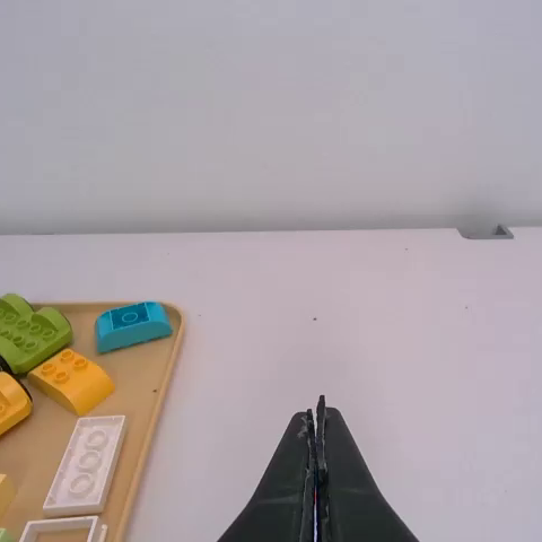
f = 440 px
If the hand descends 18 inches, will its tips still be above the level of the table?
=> No.
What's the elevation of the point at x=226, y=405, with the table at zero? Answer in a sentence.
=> Its height is 0.0 inches.
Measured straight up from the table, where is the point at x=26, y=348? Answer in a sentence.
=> It's 1.0 inches up.
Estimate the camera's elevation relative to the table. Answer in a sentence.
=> It's 10.5 inches up.
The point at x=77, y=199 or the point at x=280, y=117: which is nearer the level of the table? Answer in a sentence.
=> The point at x=77, y=199 is lower.
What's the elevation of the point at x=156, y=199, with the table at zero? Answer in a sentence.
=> It's 1.3 inches up.
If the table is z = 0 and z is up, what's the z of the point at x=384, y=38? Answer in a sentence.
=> Its height is 8.5 inches.
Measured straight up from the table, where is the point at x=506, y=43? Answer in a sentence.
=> Its height is 8.3 inches.
